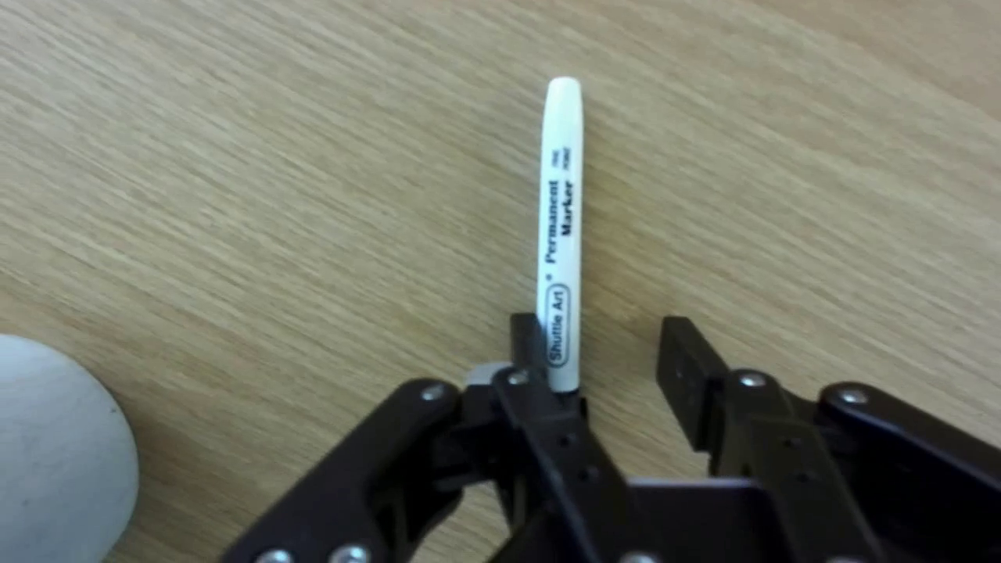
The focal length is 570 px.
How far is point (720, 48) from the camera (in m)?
0.151
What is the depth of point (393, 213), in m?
0.161
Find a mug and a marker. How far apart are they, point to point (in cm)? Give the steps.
Mug: pixel (63, 453), depth ≈ 14.8 cm
Marker: pixel (562, 219), depth ≈ 15.2 cm
Difference across the image ≈ 14.3 cm
Depth difference = 15.2 − 14.8 = 0.4 cm
Distance = √(difference across the image² + depth difference²) = √(14.3² + 0.4²) = 14.3 cm
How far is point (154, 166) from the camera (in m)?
0.159
